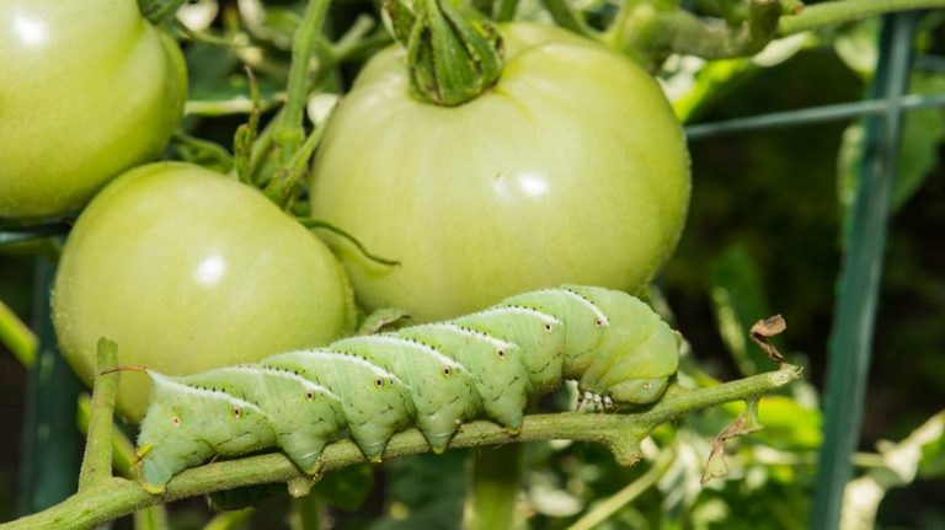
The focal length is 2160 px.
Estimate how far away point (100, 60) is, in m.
0.388
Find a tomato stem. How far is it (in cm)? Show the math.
Pixel: (101, 418)
Edges: (92, 487), (110, 341)
Span in pixels = √((110 − 92)² + (487 − 341)²) = 147 px
True span ≈ 2.4 cm
Distance from the camera = focal length × true span ÷ span in pixels = 2160 × 2.4 ÷ 147 = 35.3 cm
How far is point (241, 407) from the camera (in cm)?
37.0
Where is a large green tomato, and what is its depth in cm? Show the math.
Pixel: (503, 178)
Edges: (311, 208), (684, 153)
Span in pixels = √((684 − 311)² + (208 − 153)²) = 377 px
True span ≈ 7.0 cm
Distance from the camera = focal length × true span ÷ span in pixels = 2160 × 7.0 ÷ 377 = 40.1 cm
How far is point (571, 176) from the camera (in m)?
0.395
